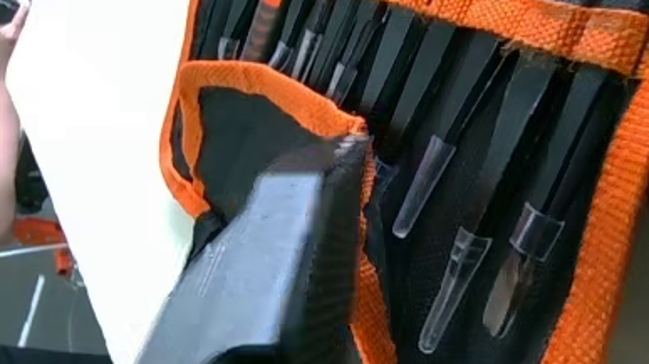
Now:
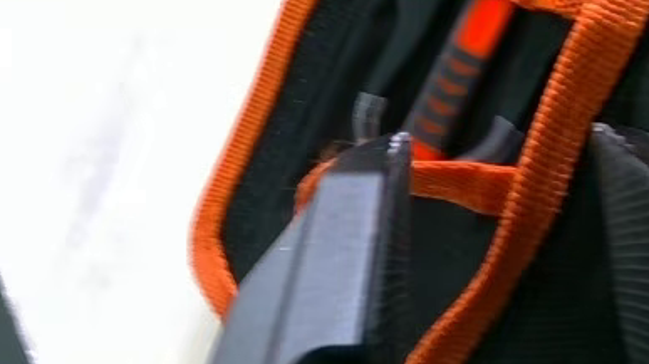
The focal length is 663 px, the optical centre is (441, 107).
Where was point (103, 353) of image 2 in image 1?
[123, 251]
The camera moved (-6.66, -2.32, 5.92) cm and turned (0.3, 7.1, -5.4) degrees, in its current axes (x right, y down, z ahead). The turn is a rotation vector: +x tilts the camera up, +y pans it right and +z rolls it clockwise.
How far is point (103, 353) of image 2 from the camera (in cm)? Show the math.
Same point in image 1: (123, 251)
Lens distortion: small
Corrected for the turn = (123, 251) rotated by (-0.3, -7.1, 5.4) degrees = (1, 228)
Disparity in y = 228 - 353 = -125 px
Pixels from centre = 228 - 107 = 121 px
Depth = (focal length · move down - pixels from centre · move ahead) / disparity = (663 · (-2.32) - 121 · 5.92) / (-125) = (-1538.16 - 716.32) / (-125) = -2254.48 / (-125) = 18.0 cm
